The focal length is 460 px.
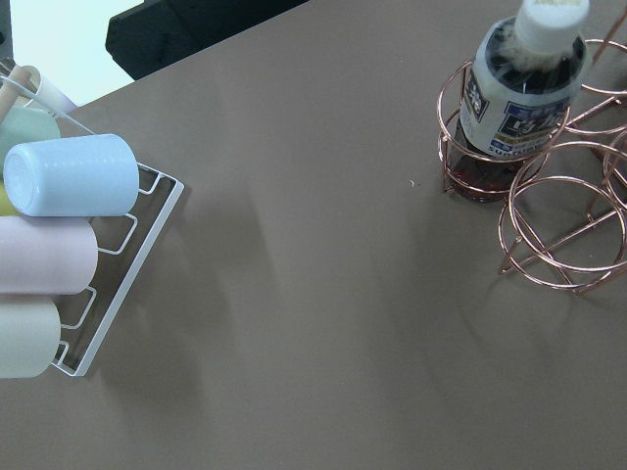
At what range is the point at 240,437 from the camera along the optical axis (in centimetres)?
41.1

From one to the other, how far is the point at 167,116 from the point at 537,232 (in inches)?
16.36

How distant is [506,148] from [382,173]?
0.159 metres

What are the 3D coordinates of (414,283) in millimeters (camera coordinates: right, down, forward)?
(91, 41, 409)

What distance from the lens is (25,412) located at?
1.553ft

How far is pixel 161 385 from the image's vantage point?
44.3cm

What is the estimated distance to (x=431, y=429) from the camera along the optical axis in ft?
1.224

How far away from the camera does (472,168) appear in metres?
0.348

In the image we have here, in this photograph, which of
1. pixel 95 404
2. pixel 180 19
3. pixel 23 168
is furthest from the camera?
pixel 180 19

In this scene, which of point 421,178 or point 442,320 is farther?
point 421,178

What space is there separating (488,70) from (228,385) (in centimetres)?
33.9

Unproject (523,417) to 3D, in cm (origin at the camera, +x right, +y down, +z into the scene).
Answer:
(16.5, 14.2, 35.9)

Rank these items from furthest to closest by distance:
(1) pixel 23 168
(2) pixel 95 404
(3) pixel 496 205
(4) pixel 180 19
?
(4) pixel 180 19 → (2) pixel 95 404 → (3) pixel 496 205 → (1) pixel 23 168

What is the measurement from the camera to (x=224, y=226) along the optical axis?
0.474m

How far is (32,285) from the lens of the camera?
0.368 m

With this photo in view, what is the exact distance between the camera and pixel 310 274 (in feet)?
1.431

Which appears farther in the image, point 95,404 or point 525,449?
point 95,404

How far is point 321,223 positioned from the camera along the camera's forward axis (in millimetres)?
447

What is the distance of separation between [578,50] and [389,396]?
28.7 centimetres

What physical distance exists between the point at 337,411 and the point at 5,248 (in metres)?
0.297

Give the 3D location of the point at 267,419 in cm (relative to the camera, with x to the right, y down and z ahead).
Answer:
(-4.1, 16.3, 40.8)

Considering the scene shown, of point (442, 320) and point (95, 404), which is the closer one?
point (442, 320)

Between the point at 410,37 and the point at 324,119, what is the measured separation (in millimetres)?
126
